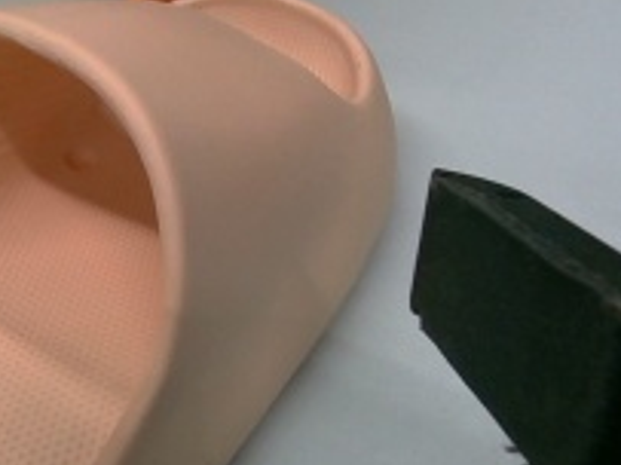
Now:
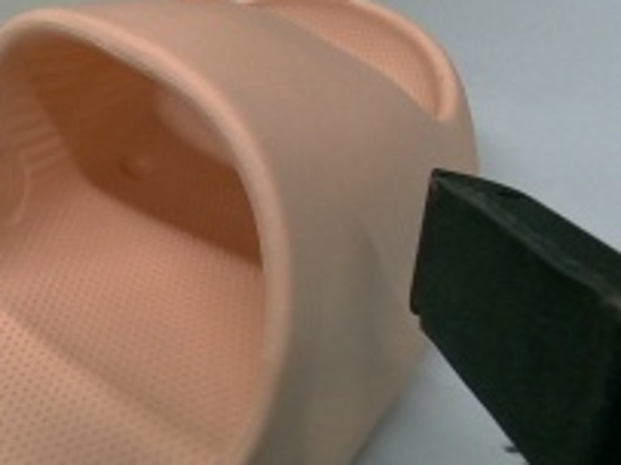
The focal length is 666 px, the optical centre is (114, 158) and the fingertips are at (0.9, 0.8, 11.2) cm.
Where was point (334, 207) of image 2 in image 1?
[237, 189]
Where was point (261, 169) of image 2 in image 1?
[158, 154]
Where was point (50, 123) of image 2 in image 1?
out of view
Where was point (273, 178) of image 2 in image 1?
[170, 162]
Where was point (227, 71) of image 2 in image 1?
[136, 63]
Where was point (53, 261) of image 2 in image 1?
out of view
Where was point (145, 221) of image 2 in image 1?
[87, 208]
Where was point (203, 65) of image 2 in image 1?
[112, 58]
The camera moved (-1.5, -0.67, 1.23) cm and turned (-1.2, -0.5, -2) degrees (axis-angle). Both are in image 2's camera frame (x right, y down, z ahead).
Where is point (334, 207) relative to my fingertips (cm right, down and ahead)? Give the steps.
Same point in image 1: (237, 189)
Lens distortion: small
With the camera's turn undone = (237, 189) rotated by (1.2, 0.5, 2) degrees = (242, 179)
Parallax in x = 242 − 334 = -92 px
Pixels from centre = 242 − 114 = 128 px
Depth = (focal length × move right − pixels from centre × move ahead) / parallax = (666 × (-1.5) − 128 × 1.23) / (-92) = (-999 − 157.44) / (-92) = -1156.44 / (-92) = 12.6 cm
Right of the camera = (x − centre x) × depth / focal length = (334 − 114) × 12.6 / 666 = 4.2 cm
Down from the camera = (y − centre y) × depth / focal length = (207 − 158) × 12.6 / 666 = 0.9 cm
From the fingertips = (right, down, depth) − fingertips = (4.2, 0.9, 12.6) − (0.9, 0.8, 11.2) = (3.3, 0.1, 1.4) cm
Between the fingers? maybe
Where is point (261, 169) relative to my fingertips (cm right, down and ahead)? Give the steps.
Same point in image 1: (158, 154)
Lens distortion: small
With the camera's turn undone = (158, 154) rotated by (1.2, 0.5, 2) degrees = (164, 142)
Parallax in x = 164 − 261 = -97 px
Pixels from centre = 164 − 114 = 50 px
Depth = (focal length × move right − pixels from centre × move ahead) / parallax = (666 × (-1.5) − 50 × 1.23) / (-97) = (-999 − 61.5) / (-97) = -1060.5 / (-97) = 10.9 cm
Right of the camera = (x − centre x) × depth / focal length = (261 − 114) × 10.9 / 666 = 2.4 cm
Down from the camera = (y − centre y) × depth / focal length = (169 − 158) × 10.9 / 666 = 0.2 cm
From the fingertips = (right, down, depth) − fingertips = (2.4, 0.2, 10.9) − (0.9, 0.8, 11.2) = (1.5, -0.6, -0.3) cm
Between the fingers? yes
